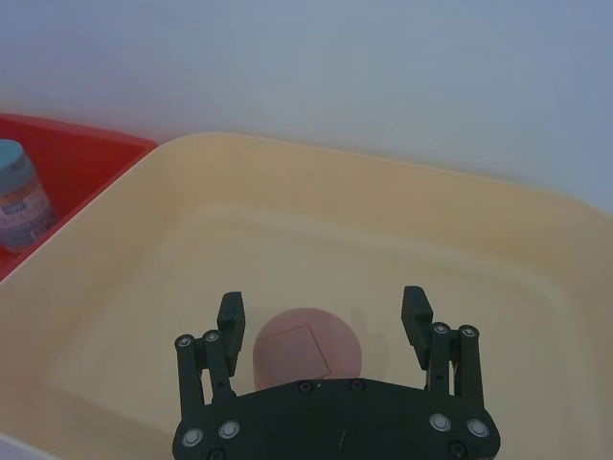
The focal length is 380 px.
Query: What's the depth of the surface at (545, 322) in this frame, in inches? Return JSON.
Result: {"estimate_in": 10.9}
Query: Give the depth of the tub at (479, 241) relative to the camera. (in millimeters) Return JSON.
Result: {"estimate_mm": 303}
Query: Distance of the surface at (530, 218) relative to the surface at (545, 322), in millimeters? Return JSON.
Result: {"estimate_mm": 79}
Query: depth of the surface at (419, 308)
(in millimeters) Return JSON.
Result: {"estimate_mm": 159}
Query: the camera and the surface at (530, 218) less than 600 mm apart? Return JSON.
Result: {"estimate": true}
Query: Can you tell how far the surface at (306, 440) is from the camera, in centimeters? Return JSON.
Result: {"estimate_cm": 9.9}
